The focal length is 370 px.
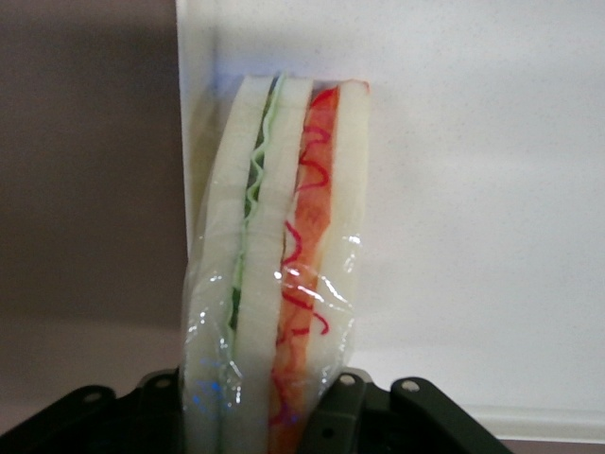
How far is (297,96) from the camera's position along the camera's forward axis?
0.443 feet

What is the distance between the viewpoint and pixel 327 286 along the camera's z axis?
4.52 inches

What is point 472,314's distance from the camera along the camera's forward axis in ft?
0.675

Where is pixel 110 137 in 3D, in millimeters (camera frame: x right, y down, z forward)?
(-82, -40, 154)

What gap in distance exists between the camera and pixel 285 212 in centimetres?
11.9

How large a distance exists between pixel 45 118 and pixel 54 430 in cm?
12.0

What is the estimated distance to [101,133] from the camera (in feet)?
0.503

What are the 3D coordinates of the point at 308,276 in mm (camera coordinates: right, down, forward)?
(1, 14, 114)

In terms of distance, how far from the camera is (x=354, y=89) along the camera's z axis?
0.138 meters

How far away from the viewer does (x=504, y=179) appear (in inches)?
6.49

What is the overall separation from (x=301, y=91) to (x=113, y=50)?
0.239 ft

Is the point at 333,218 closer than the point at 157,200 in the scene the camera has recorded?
Yes

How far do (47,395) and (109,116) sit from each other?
195 mm

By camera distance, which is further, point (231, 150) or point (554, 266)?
point (554, 266)

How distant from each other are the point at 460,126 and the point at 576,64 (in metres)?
0.047

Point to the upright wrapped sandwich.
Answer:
(280, 255)

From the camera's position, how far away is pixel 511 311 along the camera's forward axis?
0.676ft

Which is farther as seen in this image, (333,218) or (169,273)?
(169,273)

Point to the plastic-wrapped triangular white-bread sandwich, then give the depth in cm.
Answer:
(277, 274), 11.3 cm
